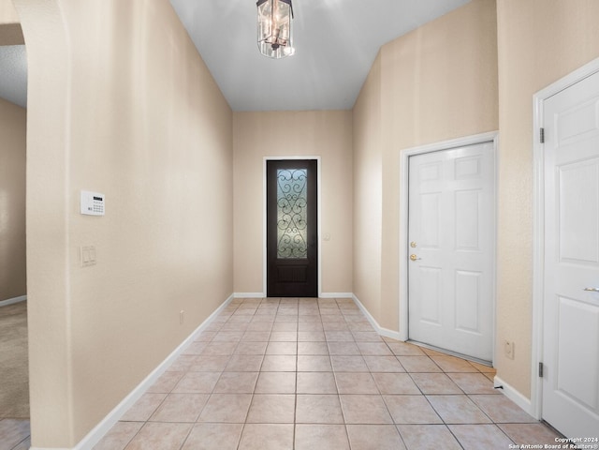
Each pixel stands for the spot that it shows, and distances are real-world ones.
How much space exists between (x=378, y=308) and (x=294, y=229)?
215cm

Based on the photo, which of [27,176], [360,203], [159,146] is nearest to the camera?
[27,176]

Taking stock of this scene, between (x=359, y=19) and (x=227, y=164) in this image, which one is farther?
(x=227, y=164)

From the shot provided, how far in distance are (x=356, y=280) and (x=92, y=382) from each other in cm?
374

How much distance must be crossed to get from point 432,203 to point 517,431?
188 centimetres

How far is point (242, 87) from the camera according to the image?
4.26 metres

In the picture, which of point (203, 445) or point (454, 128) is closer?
point (203, 445)

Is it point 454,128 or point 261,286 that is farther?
point 261,286

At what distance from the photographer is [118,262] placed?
1.91 meters

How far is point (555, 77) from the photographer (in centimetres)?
176

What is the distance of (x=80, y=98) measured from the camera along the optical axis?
1.59 meters

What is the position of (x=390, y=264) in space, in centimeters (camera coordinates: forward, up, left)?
(329, -44, -100)

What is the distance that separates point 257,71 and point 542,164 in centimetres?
326

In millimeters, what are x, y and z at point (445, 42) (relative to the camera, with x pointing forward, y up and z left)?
(2818, 1717, -1373)

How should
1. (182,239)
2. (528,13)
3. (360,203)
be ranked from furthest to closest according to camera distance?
(360,203)
(182,239)
(528,13)

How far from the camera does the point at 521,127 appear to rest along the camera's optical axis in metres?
2.02

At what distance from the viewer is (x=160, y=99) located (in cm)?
251

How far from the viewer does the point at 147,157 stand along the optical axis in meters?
2.30

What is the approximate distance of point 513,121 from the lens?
2.09 metres

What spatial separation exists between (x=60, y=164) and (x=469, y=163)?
3.03m

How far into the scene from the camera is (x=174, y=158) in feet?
9.16

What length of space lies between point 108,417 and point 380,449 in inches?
63.1

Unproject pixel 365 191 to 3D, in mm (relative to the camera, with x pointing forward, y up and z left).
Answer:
(4168, 464, -921)
